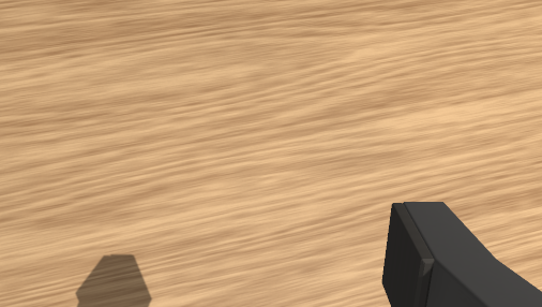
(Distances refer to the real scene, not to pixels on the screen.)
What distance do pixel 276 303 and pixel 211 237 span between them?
0.112 feet

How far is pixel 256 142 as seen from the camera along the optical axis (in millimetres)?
243

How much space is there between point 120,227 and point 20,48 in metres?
0.081

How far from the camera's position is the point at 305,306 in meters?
0.227

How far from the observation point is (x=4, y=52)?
232mm

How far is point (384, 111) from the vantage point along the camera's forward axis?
0.261 meters

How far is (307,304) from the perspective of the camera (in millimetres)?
227

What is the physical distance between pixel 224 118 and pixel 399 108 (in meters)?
0.076

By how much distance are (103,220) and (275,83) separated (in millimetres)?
90

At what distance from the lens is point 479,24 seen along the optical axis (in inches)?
11.31

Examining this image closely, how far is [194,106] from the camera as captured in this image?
24.2 centimetres

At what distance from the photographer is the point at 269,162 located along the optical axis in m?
0.242

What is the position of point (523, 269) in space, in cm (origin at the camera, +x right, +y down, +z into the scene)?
(10.2, 4.7, 25.2)

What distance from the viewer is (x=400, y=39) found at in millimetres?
275

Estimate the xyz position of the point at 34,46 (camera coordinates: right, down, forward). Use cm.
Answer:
(-9.3, -4.2, 23.5)

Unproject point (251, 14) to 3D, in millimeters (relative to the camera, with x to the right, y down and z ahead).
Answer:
(-9, -59, 262)
